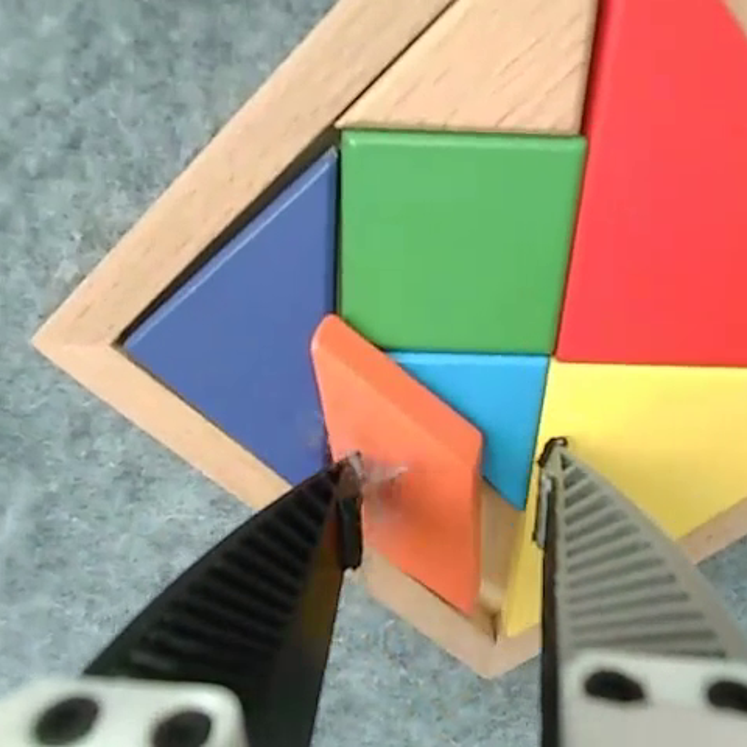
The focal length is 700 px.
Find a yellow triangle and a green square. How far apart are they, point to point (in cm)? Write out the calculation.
Yellow triangle: pixel (687, 439), depth ≈ 12.6 cm
Green square: pixel (455, 221), depth ≈ 10.6 cm
Difference across the image ≈ 5.5 cm
Depth difference = 12.6 − 10.6 = 2.0 cm
Distance = √(difference across the image² + depth difference²) = √(5.5² + 2.0²) = 5.9 cm
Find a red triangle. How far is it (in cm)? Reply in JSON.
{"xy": [724, 252], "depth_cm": 10.9}
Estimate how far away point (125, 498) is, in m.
0.144
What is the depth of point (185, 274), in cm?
11.3
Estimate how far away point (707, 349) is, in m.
0.117
